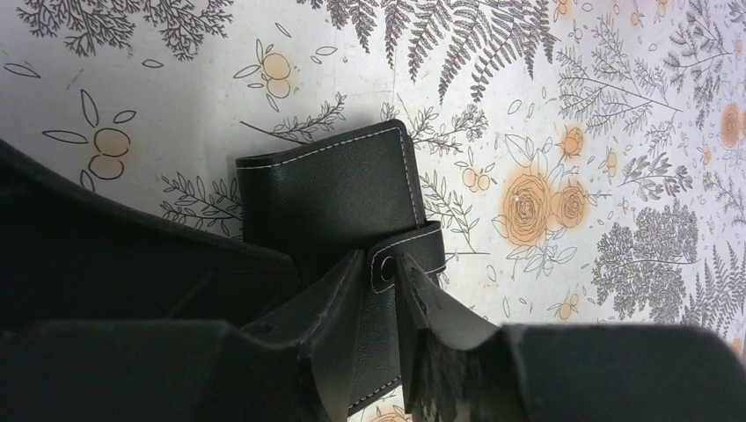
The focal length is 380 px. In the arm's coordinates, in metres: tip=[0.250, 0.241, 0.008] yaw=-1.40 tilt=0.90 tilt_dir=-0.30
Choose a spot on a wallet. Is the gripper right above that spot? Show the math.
Wallet: pixel (330, 191)
Where the gripper would land: (374, 262)
Gap right in the image: about -0.017 m
Gap up in the image: about 0.028 m
Image right, in the arm's axes = (cos(yaw), sin(yaw)) = (cos(-1.40), sin(-1.40)) = (0.170, -0.985)
Image up, in the arm's axes = (-sin(yaw), cos(yaw)) = (0.985, 0.170)
Move = gap right * image right + gap up * image up = -0.017 * (0.170, -0.985) + 0.028 * (0.985, 0.170) = (0.025, 0.022) m
Target = tip + move = (0.250, 0.241) + (0.025, 0.022) = (0.275, 0.263) m
Distance to move = sqrt(0.025^2 + 0.022^2) = 0.033 m
Lined up (within 0.02 m)? 0.033 >= 0.02, so no
